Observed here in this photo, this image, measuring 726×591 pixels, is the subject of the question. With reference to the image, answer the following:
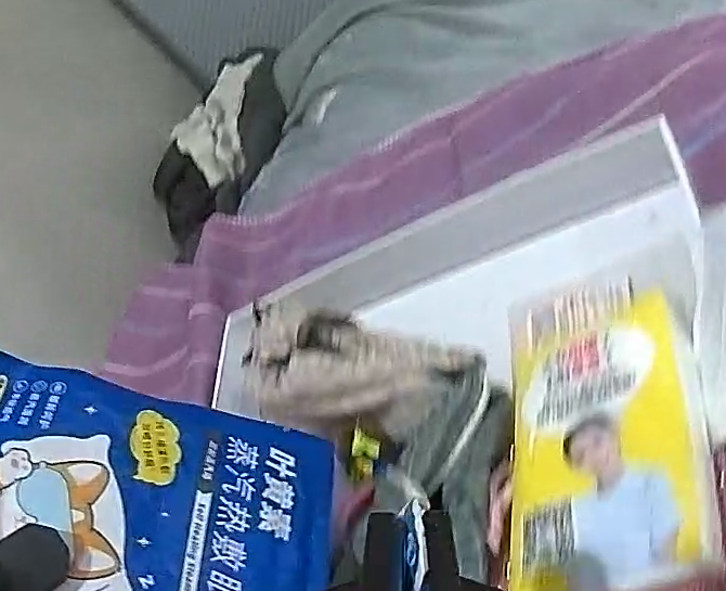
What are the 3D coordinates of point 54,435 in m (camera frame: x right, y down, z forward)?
(-0.097, 0.042, 0.189)

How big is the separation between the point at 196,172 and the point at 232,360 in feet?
1.810

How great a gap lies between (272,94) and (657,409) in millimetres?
813

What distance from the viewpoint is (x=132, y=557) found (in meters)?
0.176

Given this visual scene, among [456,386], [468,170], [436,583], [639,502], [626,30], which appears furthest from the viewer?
[626,30]

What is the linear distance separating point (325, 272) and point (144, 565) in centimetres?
19.8

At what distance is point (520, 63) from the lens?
0.550m

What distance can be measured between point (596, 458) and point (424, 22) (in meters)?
0.572

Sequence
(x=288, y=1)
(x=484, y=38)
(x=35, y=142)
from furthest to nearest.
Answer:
(x=288, y=1)
(x=35, y=142)
(x=484, y=38)

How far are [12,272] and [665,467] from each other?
27.16 inches

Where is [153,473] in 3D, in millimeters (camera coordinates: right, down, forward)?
(-66, 54, 194)

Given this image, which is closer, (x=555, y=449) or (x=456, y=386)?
(x=555, y=449)

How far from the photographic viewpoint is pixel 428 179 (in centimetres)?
44.1

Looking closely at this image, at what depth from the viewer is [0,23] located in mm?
784

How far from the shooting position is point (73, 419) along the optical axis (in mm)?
195

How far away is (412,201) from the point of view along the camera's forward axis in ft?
1.434

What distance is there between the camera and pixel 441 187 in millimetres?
429

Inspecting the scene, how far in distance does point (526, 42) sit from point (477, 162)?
22.1 centimetres

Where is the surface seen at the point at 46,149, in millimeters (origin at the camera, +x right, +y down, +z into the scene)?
(-410, -195, 778)

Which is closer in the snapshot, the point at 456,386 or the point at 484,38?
the point at 456,386

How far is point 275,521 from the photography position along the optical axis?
20.1cm

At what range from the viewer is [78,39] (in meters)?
0.916
